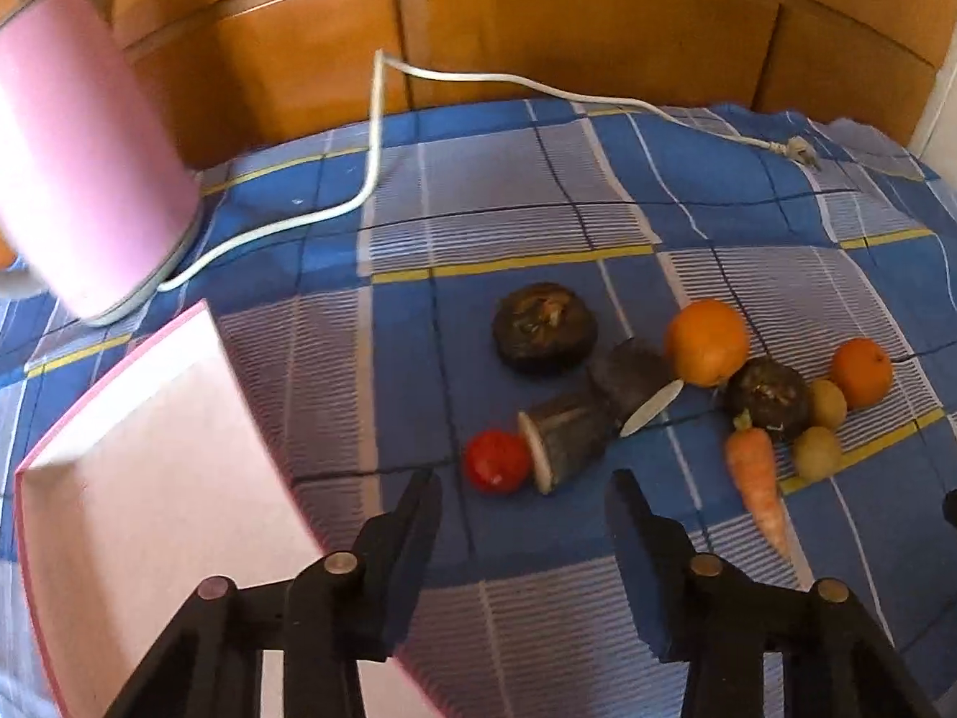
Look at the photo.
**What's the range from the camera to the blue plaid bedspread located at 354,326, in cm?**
21.4 cm

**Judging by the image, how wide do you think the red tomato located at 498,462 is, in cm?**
2.5 cm

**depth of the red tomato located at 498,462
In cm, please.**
15.9 cm

